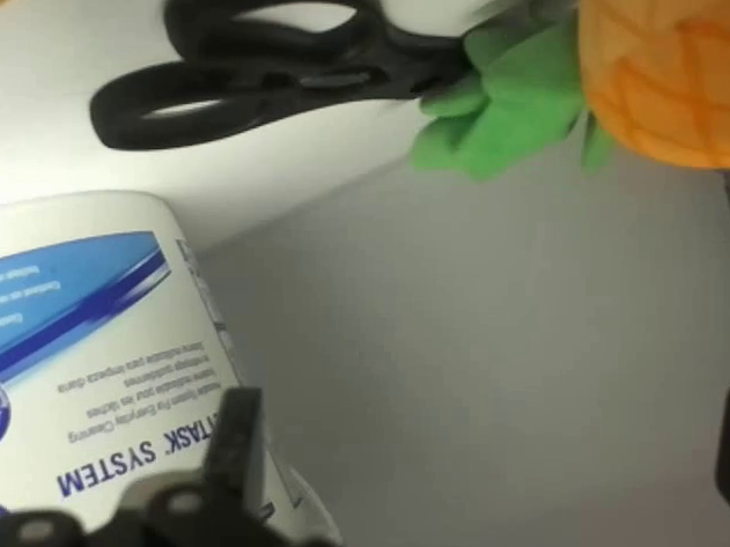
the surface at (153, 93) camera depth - 8.0 in
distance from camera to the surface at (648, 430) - 16.0 in
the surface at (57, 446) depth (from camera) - 9.4 in
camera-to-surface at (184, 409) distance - 10.4 in
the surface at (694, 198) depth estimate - 15.7 in
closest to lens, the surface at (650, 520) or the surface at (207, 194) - the surface at (207, 194)
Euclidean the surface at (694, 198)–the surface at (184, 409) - 10.2 in
